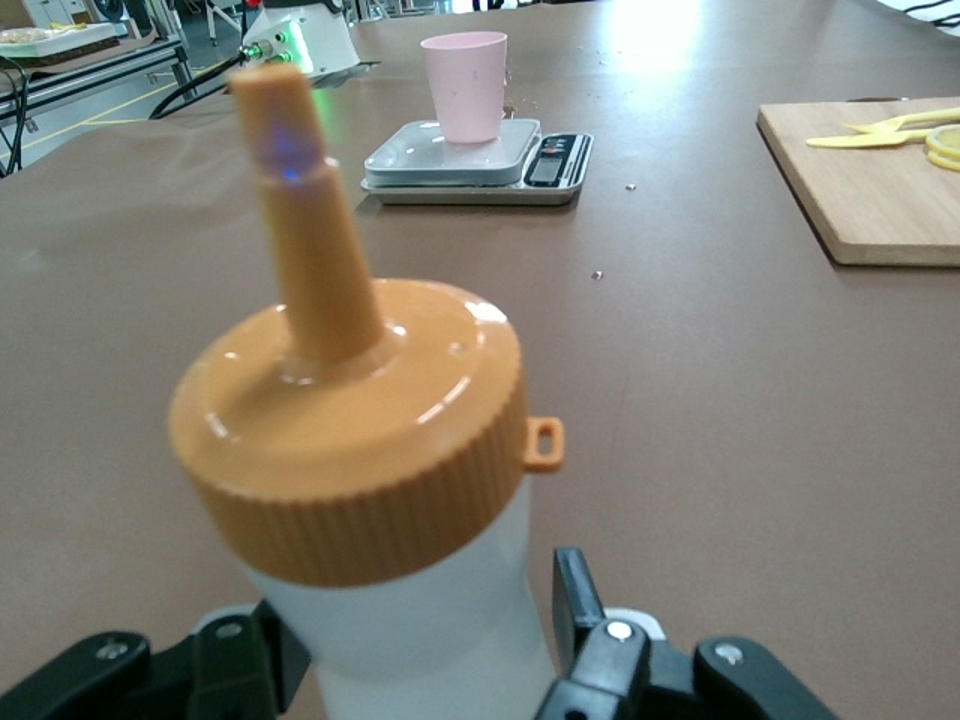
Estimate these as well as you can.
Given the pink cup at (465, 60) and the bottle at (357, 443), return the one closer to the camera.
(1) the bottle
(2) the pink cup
(1)
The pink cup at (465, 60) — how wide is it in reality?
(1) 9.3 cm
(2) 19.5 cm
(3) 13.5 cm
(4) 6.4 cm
(4)
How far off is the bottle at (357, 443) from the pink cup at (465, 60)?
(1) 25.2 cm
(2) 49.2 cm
(2)
